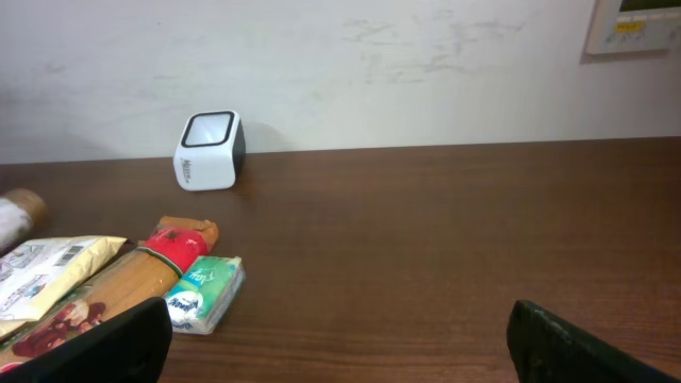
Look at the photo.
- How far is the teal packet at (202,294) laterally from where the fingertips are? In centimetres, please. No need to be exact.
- 12 centimetres left.
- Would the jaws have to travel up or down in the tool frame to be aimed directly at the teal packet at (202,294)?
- Down.
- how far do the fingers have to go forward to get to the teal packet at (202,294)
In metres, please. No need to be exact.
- 0.17 metres.
